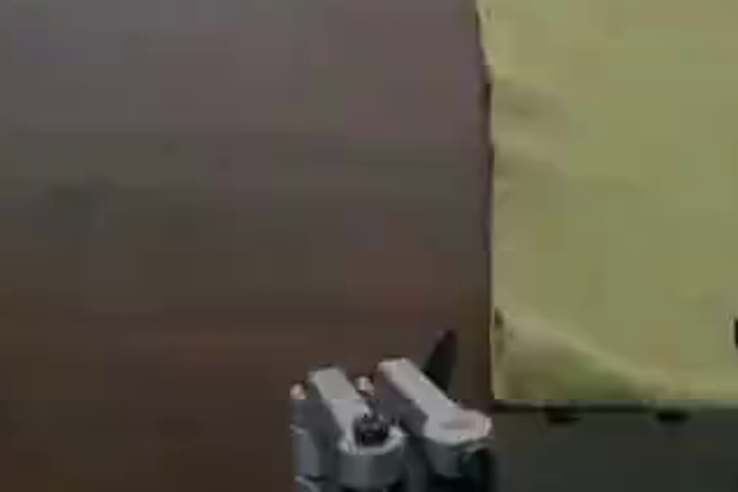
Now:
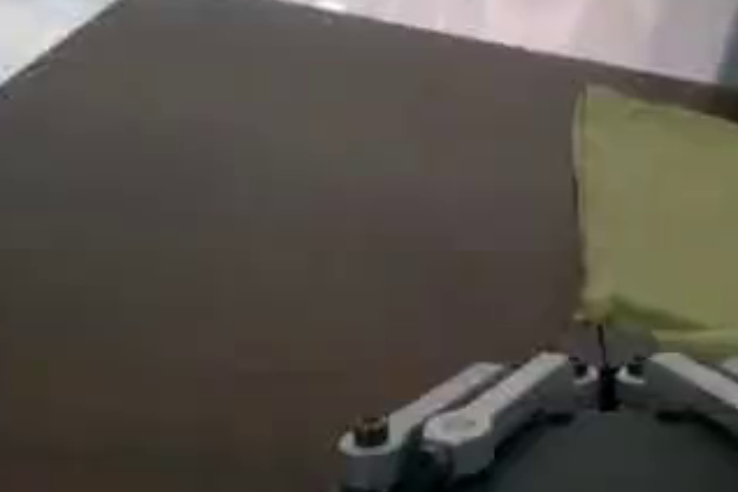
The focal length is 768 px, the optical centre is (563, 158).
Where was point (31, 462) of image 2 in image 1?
[4, 180]
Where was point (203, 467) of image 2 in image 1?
[140, 176]
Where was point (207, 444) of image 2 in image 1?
[142, 163]
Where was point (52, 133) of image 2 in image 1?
out of view
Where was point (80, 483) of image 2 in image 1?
[45, 190]
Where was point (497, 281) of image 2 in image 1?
[374, 48]
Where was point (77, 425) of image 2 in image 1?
[35, 156]
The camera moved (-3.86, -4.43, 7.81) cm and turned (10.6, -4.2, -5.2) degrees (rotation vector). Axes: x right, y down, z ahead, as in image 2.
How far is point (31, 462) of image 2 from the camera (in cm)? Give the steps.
In image 1: (4, 180)
Lens distortion: small
With the camera's turn undone = (4, 180) rotated by (-10.6, 4.2, 5.2) degrees = (72, 273)
Parallax in y = 273 - 462 = -189 px
Pixels from centre = 273 - 158 = 115 px
Depth = (focal length * move down - pixels from centre * move ahead) / parallax = (768 * (-4.43) - 115 * 7.81) / (-189) = (-3402.24 - 898.15) / (-189) = -4300.39 / (-189) = 22.8 cm
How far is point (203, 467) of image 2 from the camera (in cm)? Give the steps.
In image 1: (140, 176)
Lens distortion: small
With the camera's turn undone = (140, 176) rotated by (-10.6, 4.2, 5.2) degrees = (198, 281)
Parallax in y = 281 - 467 = -186 px
Pixels from centre = 281 - 158 = 123 px
Depth = (focal length * move down - pixels from centre * move ahead) / parallax = (768 * (-4.43) - 123 * 7.81) / (-186) = (-3402.24 - 960.63) / (-186) = -4362.87 / (-186) = 23.5 cm
